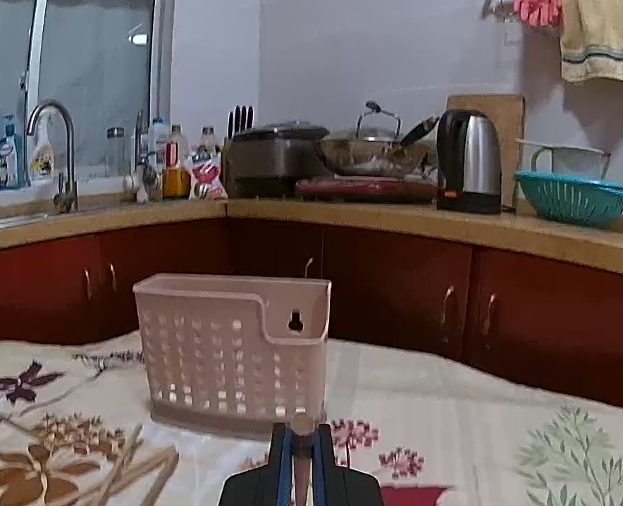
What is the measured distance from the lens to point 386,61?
4.689ft

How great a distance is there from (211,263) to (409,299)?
1.981ft

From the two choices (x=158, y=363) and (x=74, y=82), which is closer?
(x=158, y=363)

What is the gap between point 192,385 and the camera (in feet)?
1.30

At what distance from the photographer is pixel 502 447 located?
367 mm

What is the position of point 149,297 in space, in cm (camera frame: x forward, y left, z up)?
(38.8, 15.3, -3.8)

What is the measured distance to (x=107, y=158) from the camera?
1.54 metres

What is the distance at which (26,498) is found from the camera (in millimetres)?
267

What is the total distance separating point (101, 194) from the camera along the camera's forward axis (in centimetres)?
144.0

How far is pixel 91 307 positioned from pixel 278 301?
0.70m

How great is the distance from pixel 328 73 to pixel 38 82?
111.2 centimetres

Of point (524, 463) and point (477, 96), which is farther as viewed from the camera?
point (477, 96)

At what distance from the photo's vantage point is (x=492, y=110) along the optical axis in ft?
3.81

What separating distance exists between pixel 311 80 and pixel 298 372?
153.9 centimetres

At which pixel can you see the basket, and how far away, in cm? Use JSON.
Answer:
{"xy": [230, 356], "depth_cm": 38.0}

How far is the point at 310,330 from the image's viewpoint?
0.42 metres

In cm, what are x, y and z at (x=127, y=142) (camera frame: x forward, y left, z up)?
(150.9, 68.1, 43.9)

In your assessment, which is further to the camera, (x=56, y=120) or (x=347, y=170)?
(x=56, y=120)
